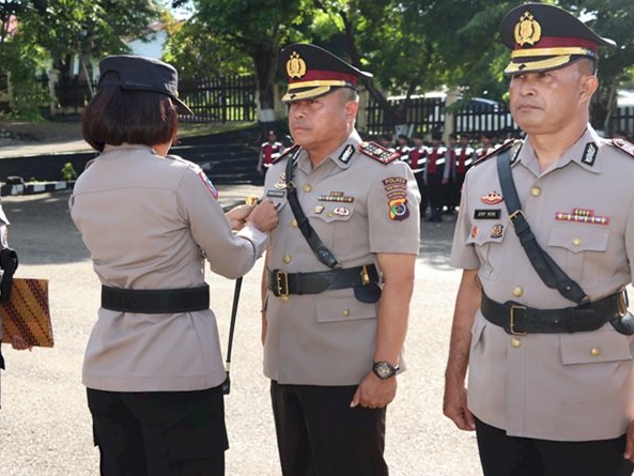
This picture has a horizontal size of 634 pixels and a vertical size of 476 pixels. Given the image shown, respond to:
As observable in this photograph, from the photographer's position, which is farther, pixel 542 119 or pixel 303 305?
pixel 303 305

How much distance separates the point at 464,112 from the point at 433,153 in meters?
10.1

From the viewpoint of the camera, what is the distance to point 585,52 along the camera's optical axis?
2.64 meters

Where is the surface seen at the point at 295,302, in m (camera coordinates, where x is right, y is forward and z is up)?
(-0.08, 3.22, -0.23)

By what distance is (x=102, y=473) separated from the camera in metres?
2.95

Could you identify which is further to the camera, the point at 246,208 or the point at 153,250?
the point at 246,208

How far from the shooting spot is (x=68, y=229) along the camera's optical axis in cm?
1327

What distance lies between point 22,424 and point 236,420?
121 centimetres

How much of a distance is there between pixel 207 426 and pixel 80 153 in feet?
62.1

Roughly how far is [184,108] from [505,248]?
1.14m

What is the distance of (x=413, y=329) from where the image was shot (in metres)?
6.93

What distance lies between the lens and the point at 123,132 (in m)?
2.77

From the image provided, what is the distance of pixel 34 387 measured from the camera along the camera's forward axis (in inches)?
220

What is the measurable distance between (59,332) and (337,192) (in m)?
4.36

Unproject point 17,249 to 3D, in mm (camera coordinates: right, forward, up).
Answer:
(-3846, 11291, -151)

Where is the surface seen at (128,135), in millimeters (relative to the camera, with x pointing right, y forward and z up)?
(-593, 2777, 323)

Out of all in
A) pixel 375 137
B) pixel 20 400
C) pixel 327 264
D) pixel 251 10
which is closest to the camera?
pixel 327 264

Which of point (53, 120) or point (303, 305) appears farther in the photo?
point (53, 120)

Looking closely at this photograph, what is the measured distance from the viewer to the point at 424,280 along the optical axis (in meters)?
9.09

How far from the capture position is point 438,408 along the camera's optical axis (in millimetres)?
5187

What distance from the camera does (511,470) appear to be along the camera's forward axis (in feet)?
8.80

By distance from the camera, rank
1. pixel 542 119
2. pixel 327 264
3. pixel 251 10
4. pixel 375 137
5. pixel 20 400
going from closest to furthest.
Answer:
pixel 542 119 → pixel 327 264 → pixel 20 400 → pixel 251 10 → pixel 375 137

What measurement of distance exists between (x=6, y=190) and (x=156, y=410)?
16.2m
